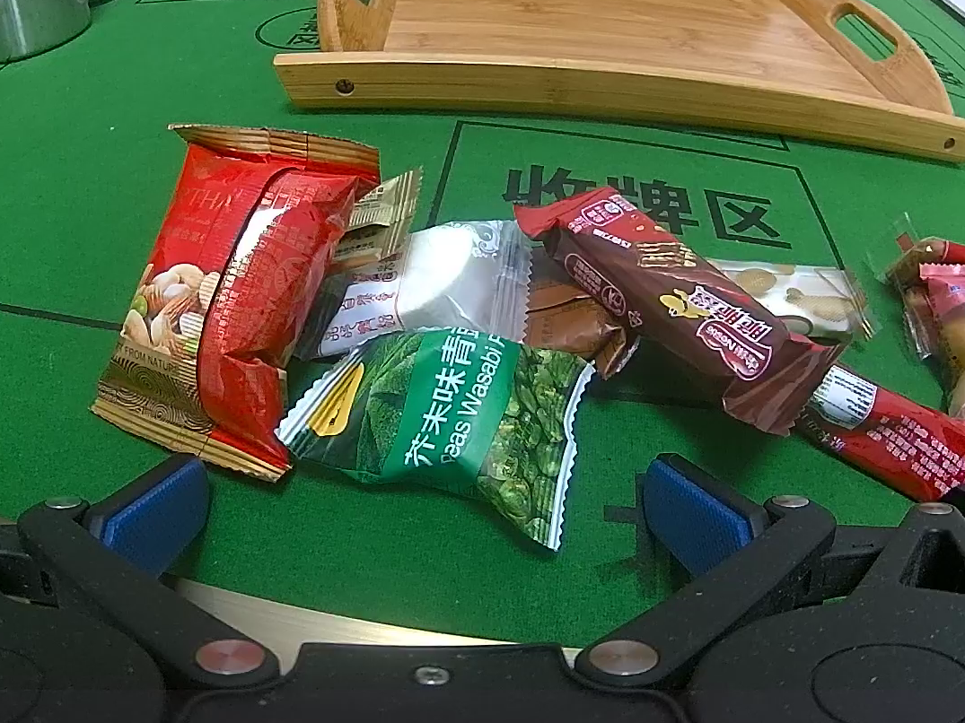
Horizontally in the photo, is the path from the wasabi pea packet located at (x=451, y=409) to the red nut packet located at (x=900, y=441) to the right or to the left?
Right
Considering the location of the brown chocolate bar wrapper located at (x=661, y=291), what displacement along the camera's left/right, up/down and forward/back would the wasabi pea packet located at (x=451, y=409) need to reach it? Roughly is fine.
Right 5 cm, up 3 cm and forward 1 cm
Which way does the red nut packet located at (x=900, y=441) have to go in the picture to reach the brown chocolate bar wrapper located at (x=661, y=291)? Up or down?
Up
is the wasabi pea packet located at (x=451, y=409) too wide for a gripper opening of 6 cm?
No
